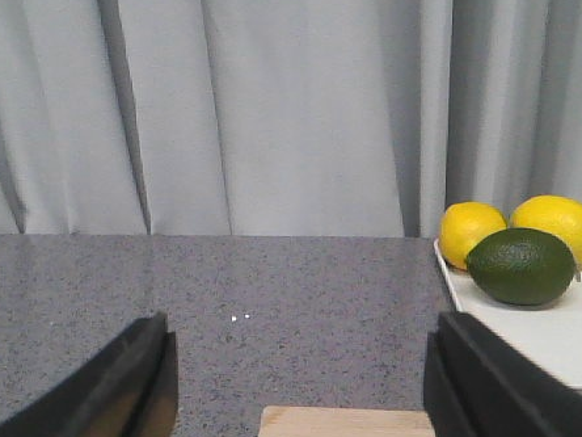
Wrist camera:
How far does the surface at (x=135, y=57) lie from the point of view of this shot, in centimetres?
Estimated at 62.1 centimetres.

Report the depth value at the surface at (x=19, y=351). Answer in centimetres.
That's 49.3 centimetres.

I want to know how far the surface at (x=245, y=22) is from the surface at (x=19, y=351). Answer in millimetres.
About 353 millimetres, straight-line.

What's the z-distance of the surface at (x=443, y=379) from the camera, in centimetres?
The camera is 11.1 centimetres from the surface at (x=443, y=379).

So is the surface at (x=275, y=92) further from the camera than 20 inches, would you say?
yes

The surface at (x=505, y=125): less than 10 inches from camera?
no

